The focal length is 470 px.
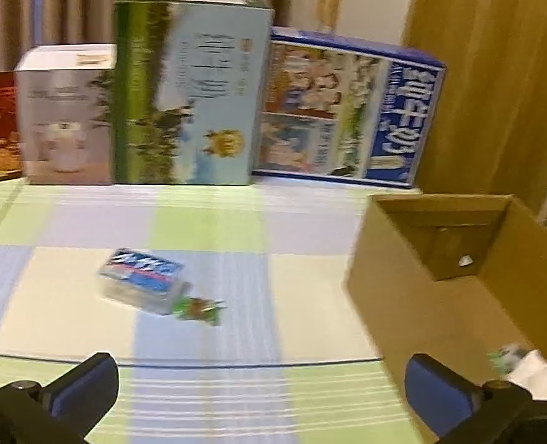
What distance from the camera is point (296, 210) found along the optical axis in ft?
2.186

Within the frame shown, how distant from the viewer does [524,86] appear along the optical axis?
820 mm

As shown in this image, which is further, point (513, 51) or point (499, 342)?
point (513, 51)

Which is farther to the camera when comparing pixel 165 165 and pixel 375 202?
pixel 165 165

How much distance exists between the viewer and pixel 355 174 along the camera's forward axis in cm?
74.8

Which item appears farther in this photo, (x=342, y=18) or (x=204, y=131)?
(x=342, y=18)

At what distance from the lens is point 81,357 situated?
39.9cm

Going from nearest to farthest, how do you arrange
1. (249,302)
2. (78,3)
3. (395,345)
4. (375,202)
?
(395,345) < (375,202) < (249,302) < (78,3)

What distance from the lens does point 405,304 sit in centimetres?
40.7

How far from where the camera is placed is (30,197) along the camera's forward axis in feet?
1.949

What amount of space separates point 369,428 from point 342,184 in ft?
1.461

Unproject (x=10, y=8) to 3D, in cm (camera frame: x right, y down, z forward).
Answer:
(-83.1, -69.5, 120.1)

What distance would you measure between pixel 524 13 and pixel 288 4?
2.819 ft

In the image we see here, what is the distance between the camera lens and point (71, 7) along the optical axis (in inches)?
49.04

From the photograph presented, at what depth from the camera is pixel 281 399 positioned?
1.317 feet

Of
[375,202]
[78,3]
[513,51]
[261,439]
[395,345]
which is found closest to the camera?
[261,439]

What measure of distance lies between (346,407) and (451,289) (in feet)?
0.801

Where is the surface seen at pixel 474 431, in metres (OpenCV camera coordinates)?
(0.038, 0.039, 0.075)

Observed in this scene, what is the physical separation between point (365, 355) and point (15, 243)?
16.91 inches

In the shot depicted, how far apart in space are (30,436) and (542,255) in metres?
0.547

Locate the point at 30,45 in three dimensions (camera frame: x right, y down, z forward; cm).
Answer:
(-77.0, -57.3, 126.7)

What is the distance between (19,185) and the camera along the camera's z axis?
0.611 meters

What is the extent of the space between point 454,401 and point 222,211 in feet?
1.803
